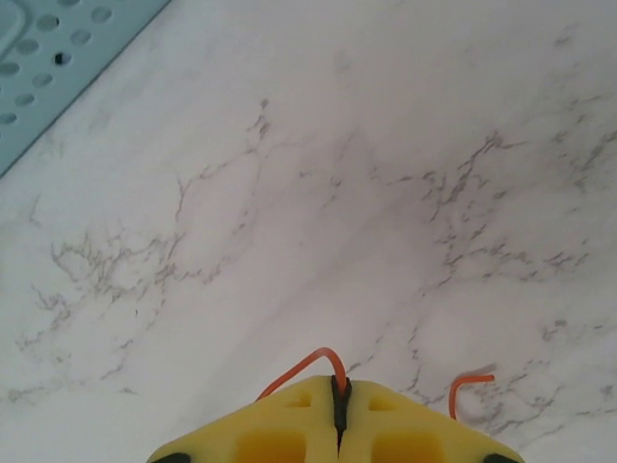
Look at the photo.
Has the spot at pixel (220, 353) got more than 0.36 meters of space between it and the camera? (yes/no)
No.
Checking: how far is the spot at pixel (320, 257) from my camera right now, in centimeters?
17.7 centimeters.
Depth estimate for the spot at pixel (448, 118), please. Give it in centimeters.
15.6 centimeters.
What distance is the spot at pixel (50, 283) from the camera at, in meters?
0.253 meters.
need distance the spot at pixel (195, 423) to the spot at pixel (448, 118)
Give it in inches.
6.3 inches.
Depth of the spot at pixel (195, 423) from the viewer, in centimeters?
20.3 centimeters.
